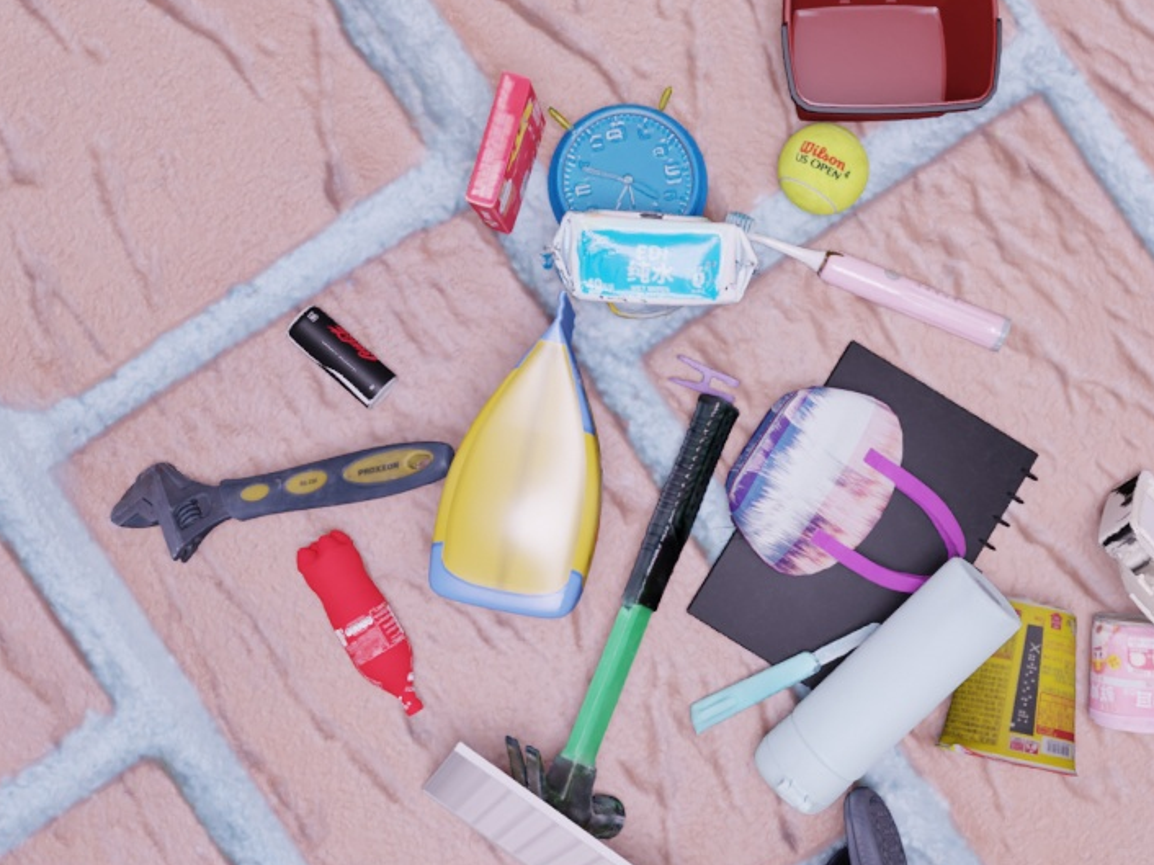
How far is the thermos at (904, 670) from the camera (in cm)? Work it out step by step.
Edge pixels: (775, 793), (994, 586)
Real size parallel to the image plane ≈ 20.7 cm
Size in the image = √((994 - 775)² + (793 - 586)²) = 301 px
Focal length ≈ 1500 px
Depth = focal length · real size / size in the image = 1500 · 20.7 / 301 = 103.2 cm
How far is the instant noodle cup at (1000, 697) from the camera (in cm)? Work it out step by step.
Edge pixels: (1013, 600), (1013, 763)
Real size parallel to the image plane ≈ 11.5 cm
Size in the image = 763 - 600 = 163 px
Depth = focal length · real size / size in the image = 1500 · 11.5 / 163 = 105.8 cm
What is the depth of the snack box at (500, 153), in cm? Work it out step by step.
Edge pixels: (530, 80), (485, 223)
Real size parallel to the image plane ≈ 10.3 cm
Size in the image = √((530 - 485)² + (223 - 80)²) = 150 px
Depth = focal length · real size / size in the image = 1500 · 10.3 / 150 = 103.0 cm
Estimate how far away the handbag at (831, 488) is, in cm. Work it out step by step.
Edge pixels: (732, 523), (960, 524)
Real size parallel to the image plane ≈ 16.1 cm
Size in the image = √((960 - 732)² + (524 - 523)²) = 228 px
Depth = focal length · real size / size in the image = 1500 · 16.1 / 228 = 105.9 cm
